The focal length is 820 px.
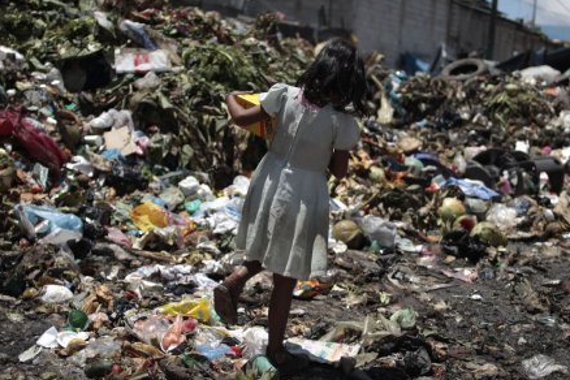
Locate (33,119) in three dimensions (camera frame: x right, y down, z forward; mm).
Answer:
(-1898, -539, 6329)

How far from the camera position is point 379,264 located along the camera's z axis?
5.45 metres

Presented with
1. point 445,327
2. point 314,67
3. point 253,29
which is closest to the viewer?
point 314,67

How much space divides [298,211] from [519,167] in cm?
536

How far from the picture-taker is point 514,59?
19.0 meters

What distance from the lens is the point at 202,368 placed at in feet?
11.3

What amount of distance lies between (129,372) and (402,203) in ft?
12.1

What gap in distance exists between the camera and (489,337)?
422cm

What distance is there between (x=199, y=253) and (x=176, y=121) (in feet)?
6.73

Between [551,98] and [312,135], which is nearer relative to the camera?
[312,135]

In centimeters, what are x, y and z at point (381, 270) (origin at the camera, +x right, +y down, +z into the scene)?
(63, 52, 532)

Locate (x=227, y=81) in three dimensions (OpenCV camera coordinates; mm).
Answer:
(-528, -1002, 7594)

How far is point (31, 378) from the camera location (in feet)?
11.0

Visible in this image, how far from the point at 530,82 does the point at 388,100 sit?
408cm

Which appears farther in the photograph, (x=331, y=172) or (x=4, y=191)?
(x=4, y=191)

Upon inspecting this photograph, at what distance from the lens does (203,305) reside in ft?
13.5

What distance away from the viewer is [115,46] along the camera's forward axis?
7905mm

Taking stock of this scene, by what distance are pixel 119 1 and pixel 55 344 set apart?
5953 mm

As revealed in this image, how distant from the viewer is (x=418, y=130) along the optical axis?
10.8 meters

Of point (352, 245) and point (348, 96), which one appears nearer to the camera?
point (348, 96)

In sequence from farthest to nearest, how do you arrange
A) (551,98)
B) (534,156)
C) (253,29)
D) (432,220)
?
(551,98) > (253,29) > (534,156) > (432,220)

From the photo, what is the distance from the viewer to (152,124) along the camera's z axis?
696cm

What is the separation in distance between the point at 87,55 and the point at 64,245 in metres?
3.11
